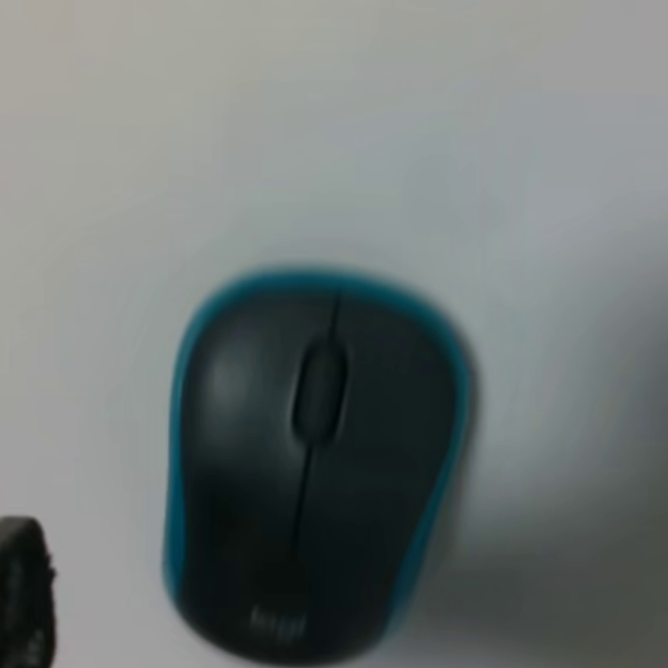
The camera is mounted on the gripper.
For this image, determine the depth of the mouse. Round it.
16 cm
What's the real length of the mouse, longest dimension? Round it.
8 cm
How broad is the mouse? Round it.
5 cm
